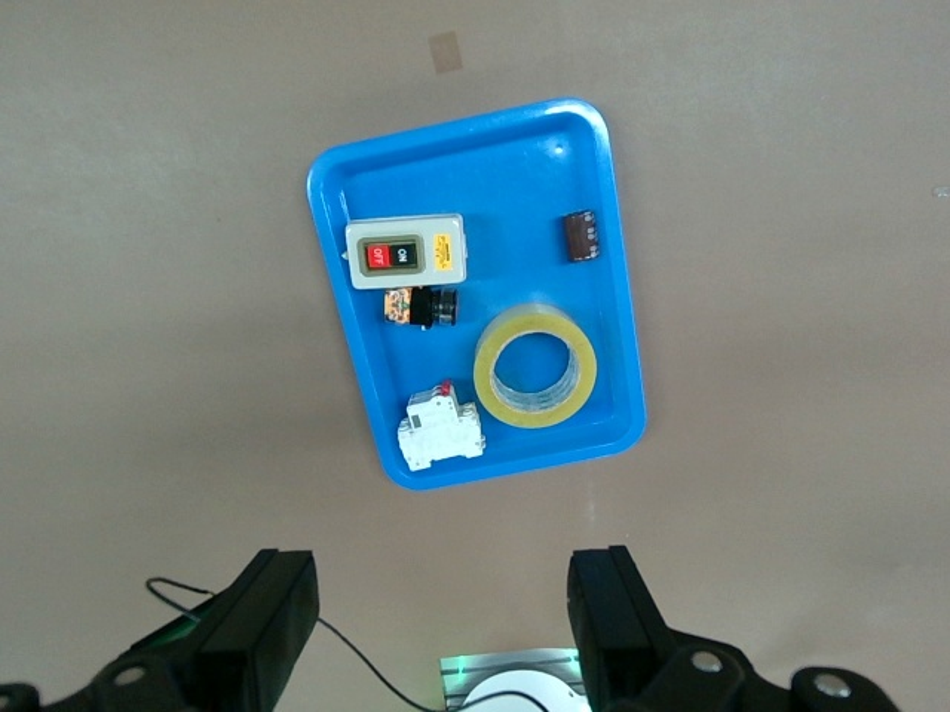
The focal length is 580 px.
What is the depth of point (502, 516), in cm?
62.0
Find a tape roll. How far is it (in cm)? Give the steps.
Location: (542, 408)
Endpoints: (535, 303), (535, 427)
Size in the image = 427 - 303 = 124 px
Real size ~ 11.5 cm
Distance from the camera = focal length * real size / size in the image = 580 * 11.5 / 124 = 53.8 cm
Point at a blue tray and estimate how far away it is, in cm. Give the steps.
Location: (512, 169)
Endpoints: (449, 123), (523, 470)
Size in the image = sqrt((523 - 449)**2 + (470 - 123)**2) = 355 px
Real size ~ 32.8 cm
Distance from the camera = focal length * real size / size in the image = 580 * 32.8 / 355 = 53.6 cm
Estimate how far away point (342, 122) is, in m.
0.503
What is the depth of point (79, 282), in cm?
54.2
